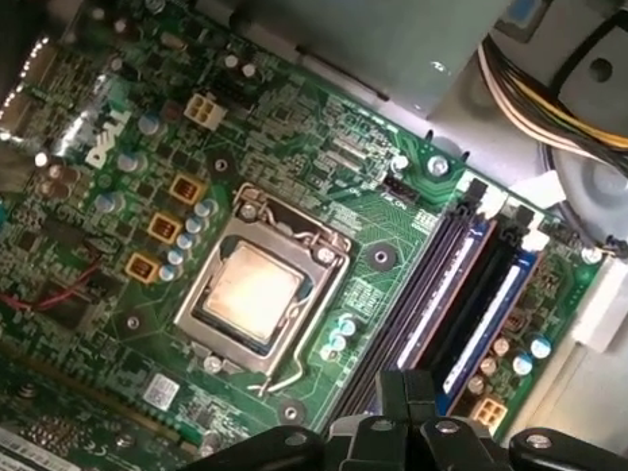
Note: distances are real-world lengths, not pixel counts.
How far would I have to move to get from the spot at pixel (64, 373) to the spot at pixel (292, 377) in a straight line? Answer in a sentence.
Measured in 3D, the distance from the spot at pixel (64, 373) to the spot at pixel (292, 377) is 9.6 centimetres.
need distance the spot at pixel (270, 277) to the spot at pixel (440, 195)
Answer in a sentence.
The estimated distance from the spot at pixel (440, 195) to the spot at pixel (270, 277) is 7.6 centimetres.
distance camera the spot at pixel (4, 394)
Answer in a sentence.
Measured from the camera, the spot at pixel (4, 394) is 20.0 centimetres away.
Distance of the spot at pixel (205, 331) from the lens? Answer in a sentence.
In camera coordinates, the spot at pixel (205, 331) has a depth of 22.1 centimetres.
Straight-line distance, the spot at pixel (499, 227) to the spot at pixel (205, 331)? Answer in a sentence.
The 3D distance between the spot at pixel (499, 227) and the spot at pixel (205, 331) comes to 12.3 centimetres.
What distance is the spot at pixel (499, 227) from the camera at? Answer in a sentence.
The spot at pixel (499, 227) appears at a camera distance of 19.8 centimetres.
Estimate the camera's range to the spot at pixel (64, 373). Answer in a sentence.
From the lens, the spot at pixel (64, 373) is about 23.1 centimetres away.
